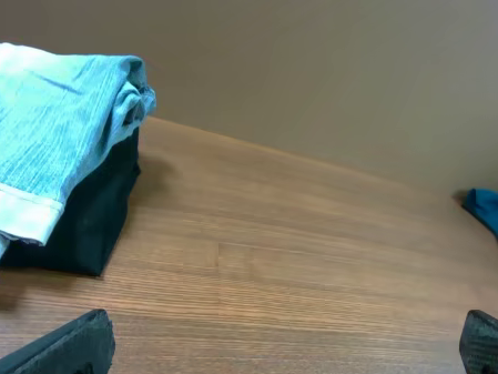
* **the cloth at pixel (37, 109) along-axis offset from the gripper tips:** 24.6 centimeters
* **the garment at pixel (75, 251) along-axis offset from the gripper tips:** 16.5 centimeters
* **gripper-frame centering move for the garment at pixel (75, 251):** Left 16.9 centimeters / down 8.7 centimeters
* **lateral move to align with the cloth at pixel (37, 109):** Left 22.3 centimeters
